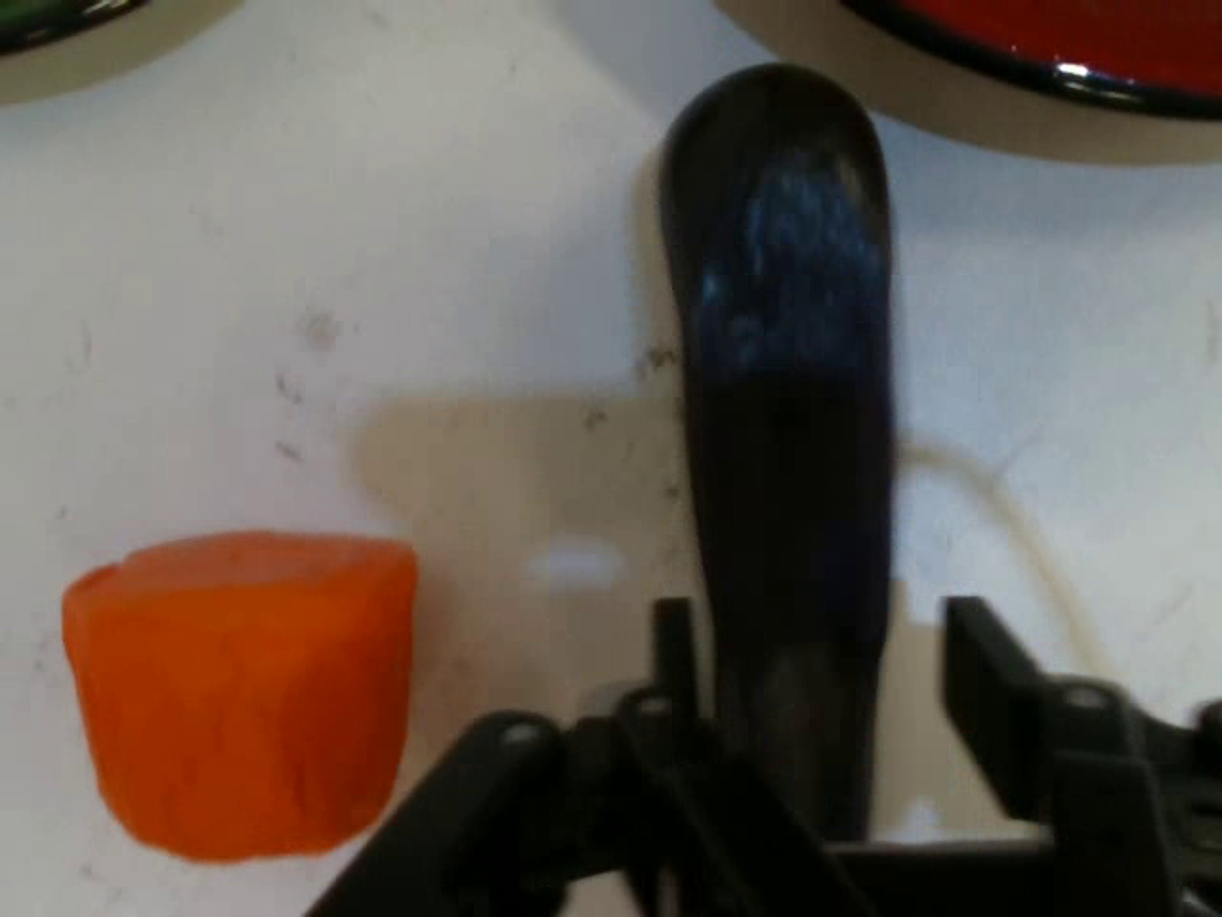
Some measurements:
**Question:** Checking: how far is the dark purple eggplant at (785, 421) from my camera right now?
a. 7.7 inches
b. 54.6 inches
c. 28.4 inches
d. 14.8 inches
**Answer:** a

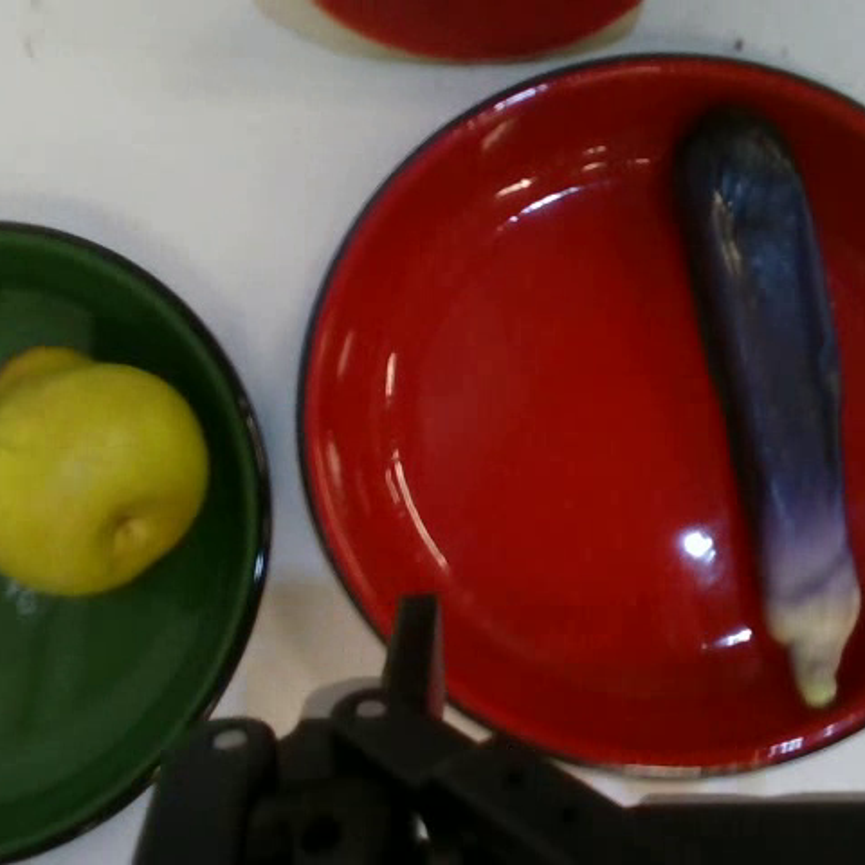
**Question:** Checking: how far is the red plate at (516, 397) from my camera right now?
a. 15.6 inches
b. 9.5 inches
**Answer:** a

